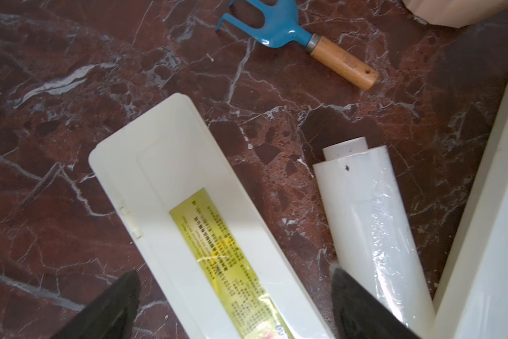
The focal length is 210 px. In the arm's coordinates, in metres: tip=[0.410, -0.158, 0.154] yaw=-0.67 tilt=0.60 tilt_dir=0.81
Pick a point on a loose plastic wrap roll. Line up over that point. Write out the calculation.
Loose plastic wrap roll: pixel (368, 223)
Going straight down, the gripper lands at: (228, 250)
Offset right in the image ≈ 0.124 m
Offset up in the image ≈ 0.011 m
Image right, in the arm's axes = (cos(yaw), sin(yaw)) = (cos(-0.67), sin(-0.67)) = (0.784, -0.621)
Image up, in the arm's axes = (-sin(yaw), cos(yaw)) = (0.621, 0.784)
Move = offset right * image right + offset up * image up = 0.124 * (0.784, -0.621) + 0.011 * (0.621, 0.784) = (0.104, -0.068) m
Target = tip + move = (0.410, -0.158) + (0.104, -0.068) = (0.514, -0.226) m
Distance to move = sqrt(0.104^2 + (-0.068)^2) = 0.124 m
Lined up before moving (within 0.02 m)? 0.124 >= 0.02, so no
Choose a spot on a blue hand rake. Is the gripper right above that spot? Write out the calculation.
Blue hand rake: pixel (275, 30)
Going straight down, the gripper lands at: (228, 250)
Offset right in the image ≈ 0.056 m
Offset up in the image ≈ 0.211 m
Image right, in the arm's axes = (cos(yaw), sin(yaw)) = (cos(-0.67), sin(-0.67)) = (0.784, -0.621)
Image up, in the arm's axes = (-sin(yaw), cos(yaw)) = (0.621, 0.784)
Move = offset right * image right + offset up * image up = 0.056 * (0.784, -0.621) + 0.211 * (0.621, 0.784) = (0.175, 0.131) m
Target = tip + move = (0.410, -0.158) + (0.175, 0.131) = (0.585, -0.027) m
Distance to move = sqrt(0.175^2 + 0.131^2) = 0.219 m
Lined up (within 0.02 m)? 0.219 >= 0.02, so no
